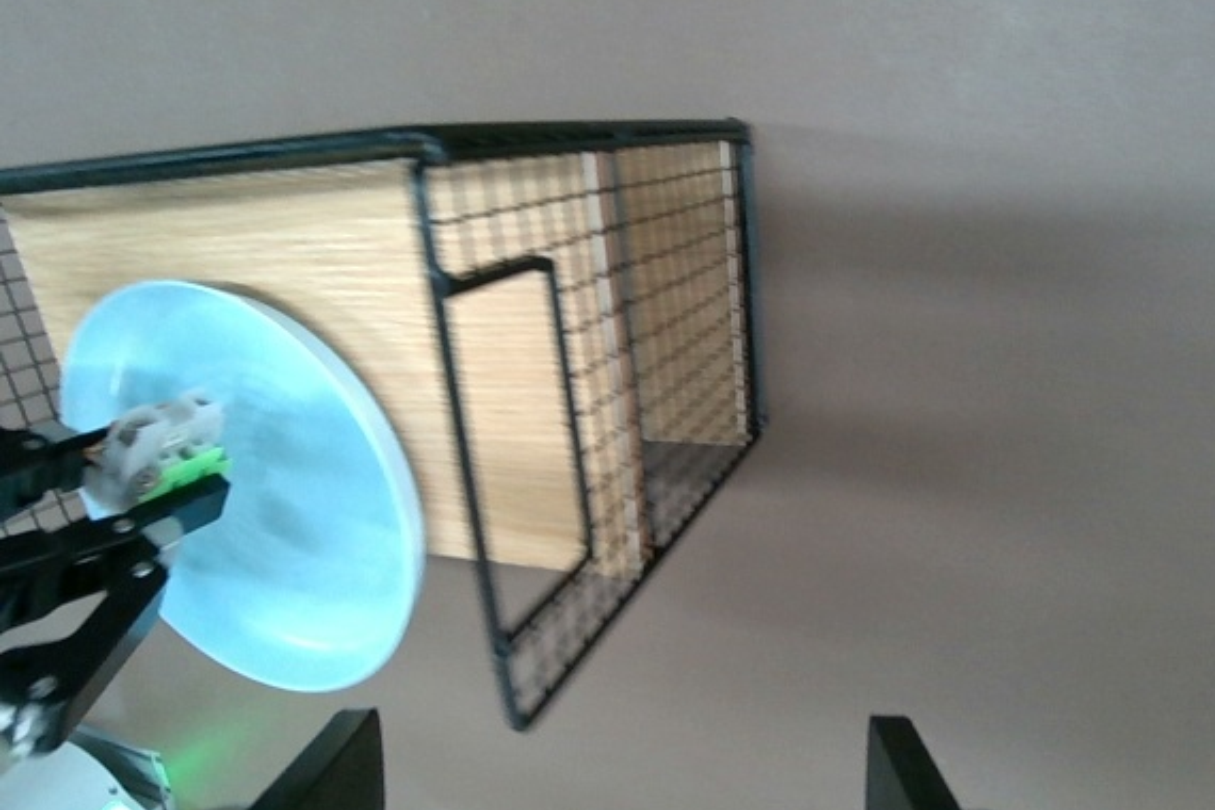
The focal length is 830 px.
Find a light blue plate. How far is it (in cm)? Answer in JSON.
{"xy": [295, 591], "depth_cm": 37.0}
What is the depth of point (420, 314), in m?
0.298
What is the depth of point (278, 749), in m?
0.715
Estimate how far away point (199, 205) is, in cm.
31.6
